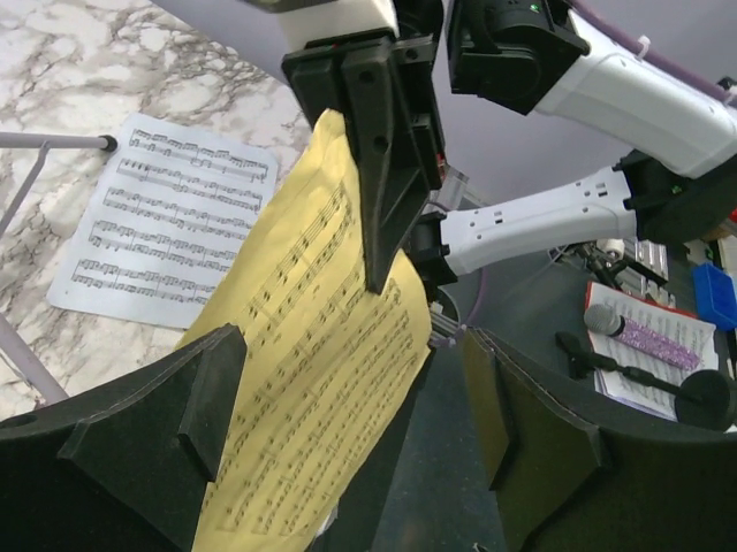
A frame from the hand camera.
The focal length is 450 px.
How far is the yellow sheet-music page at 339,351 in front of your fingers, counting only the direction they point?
Ignoring sideways offset, the yellow sheet-music page at 339,351 is ahead of the fingertips along the gripper's pointing direction by 5.6 cm.
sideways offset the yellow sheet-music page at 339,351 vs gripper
The left-right offset of the yellow sheet-music page at 339,351 with respect to the end effector is 1.2 cm to the left.
